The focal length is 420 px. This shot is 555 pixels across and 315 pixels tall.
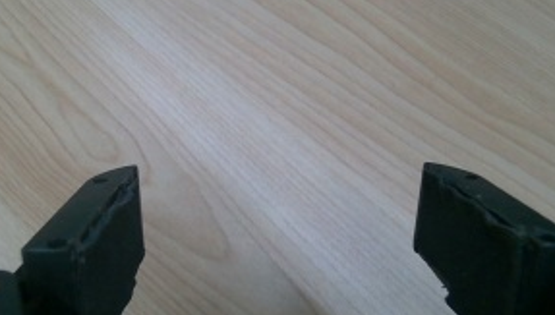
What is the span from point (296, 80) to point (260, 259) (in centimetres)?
7.7

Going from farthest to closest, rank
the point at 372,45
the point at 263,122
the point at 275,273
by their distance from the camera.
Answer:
the point at 372,45 → the point at 263,122 → the point at 275,273

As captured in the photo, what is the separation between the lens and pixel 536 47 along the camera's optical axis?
0.215 metres

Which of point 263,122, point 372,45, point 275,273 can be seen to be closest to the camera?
point 275,273

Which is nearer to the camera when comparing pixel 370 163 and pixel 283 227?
pixel 283 227

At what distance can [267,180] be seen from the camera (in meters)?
0.146

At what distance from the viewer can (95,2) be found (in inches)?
6.74

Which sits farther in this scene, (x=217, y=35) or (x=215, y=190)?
(x=217, y=35)

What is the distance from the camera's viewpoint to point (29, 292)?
0.060 meters

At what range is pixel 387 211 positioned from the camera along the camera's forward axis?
15.0 centimetres

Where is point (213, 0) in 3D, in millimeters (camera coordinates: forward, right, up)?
(186, -29, 70)

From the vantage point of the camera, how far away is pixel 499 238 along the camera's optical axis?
71 millimetres

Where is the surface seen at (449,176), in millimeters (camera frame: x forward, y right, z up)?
(86, 34, -4)

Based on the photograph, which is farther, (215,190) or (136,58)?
(136,58)

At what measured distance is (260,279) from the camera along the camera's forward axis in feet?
0.419

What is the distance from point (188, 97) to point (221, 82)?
1.5cm

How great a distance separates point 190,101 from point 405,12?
118mm

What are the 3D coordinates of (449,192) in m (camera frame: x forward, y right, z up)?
(0.083, 0.033, -0.007)

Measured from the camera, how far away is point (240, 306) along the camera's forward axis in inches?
4.83

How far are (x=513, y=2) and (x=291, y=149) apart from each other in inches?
6.36

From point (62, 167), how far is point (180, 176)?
3.8 centimetres

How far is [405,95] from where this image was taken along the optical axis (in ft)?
0.590
